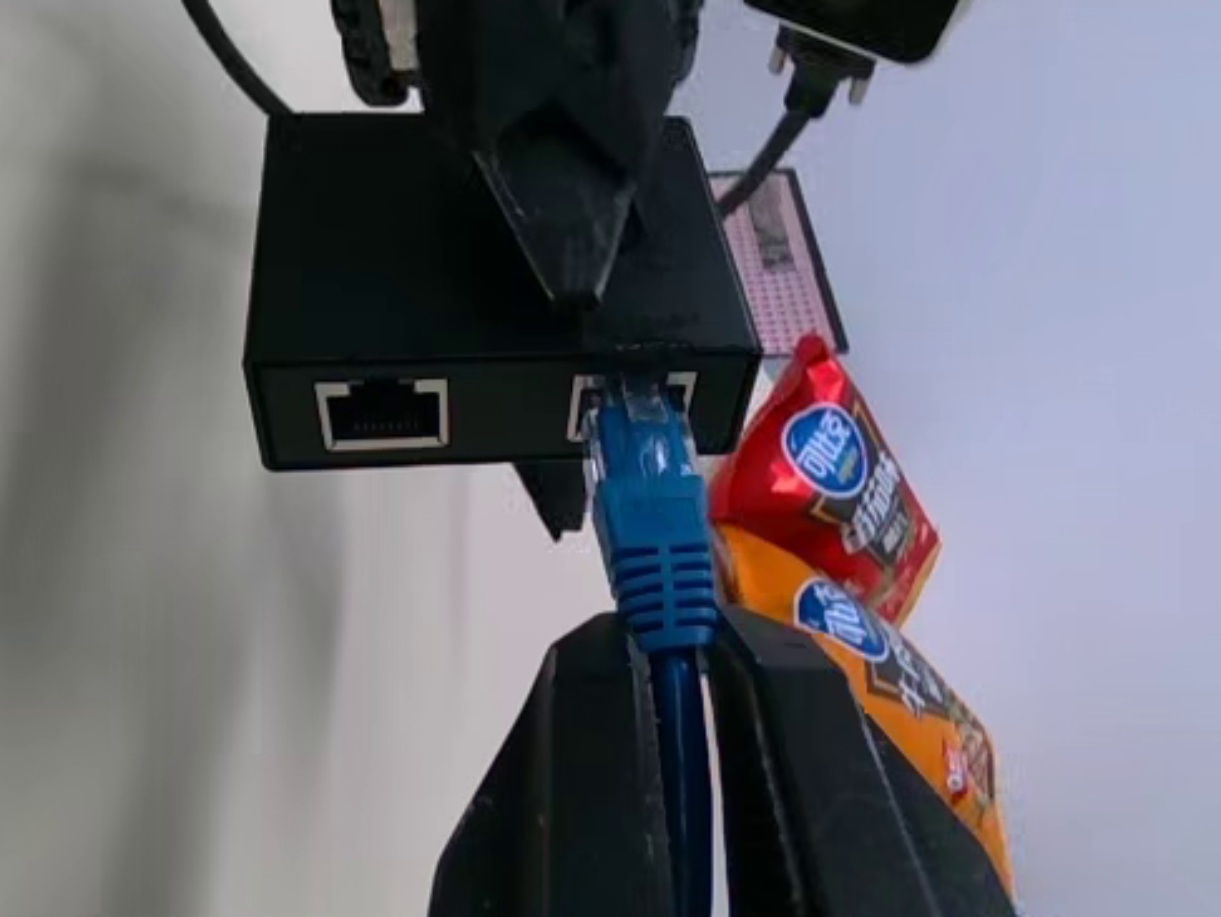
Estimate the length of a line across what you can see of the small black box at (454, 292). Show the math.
Physical span ~ 5.9 cm
Endpoints: (252, 292), (742, 292)
Span in the image = 742 - 252 = 490 px
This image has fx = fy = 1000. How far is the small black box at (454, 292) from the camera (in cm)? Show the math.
Distance from the camera = focal length * physical span / span in the image = 1000 * 5.9 / 490 = 12.0 cm
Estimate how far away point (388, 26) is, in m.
0.143
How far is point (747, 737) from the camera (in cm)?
7.5
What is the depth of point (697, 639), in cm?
9.3
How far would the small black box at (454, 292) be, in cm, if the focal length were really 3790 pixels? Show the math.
Distance from the camera = focal length * physical span / span in the image = 3790 * 5.9 / 490 = 45.6 cm
